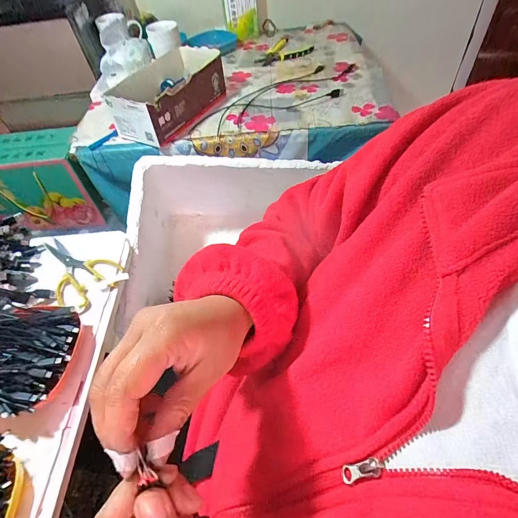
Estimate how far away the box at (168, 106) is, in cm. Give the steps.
Opposite edges: (116, 129), (221, 59)
Actual span across the line of sight ≈ 28.2 cm
Span in pixels = √((221 − 116)² + (129 − 59)²) = 126 px
Focal length ≈ 330 px
Distance = focal length × actual span ÷ span in pixels = 330 × 28.2 ÷ 126 = 73.9 cm
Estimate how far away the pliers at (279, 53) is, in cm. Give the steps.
Opposite edges: (253, 61), (314, 47)
Actual span across the line of sight ≈ 17.5 cm
Span in pixels = √((314 − 253)² + (61 − 47)²) = 63 px
Distance = focal length × actual span ÷ span in pixels = 330 × 17.5 ÷ 63 = 91.7 cm
